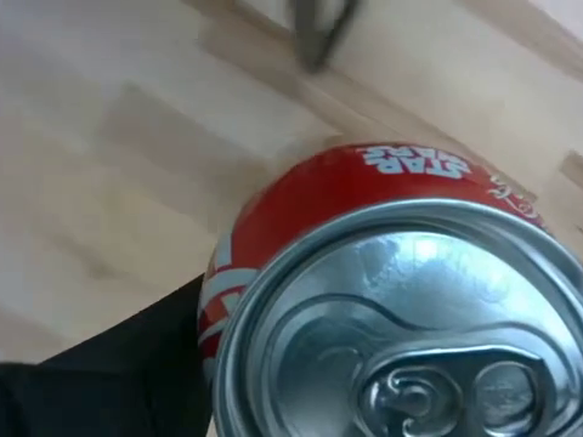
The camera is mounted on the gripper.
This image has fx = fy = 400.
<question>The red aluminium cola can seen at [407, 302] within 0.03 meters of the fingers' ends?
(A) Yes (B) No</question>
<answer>B</answer>
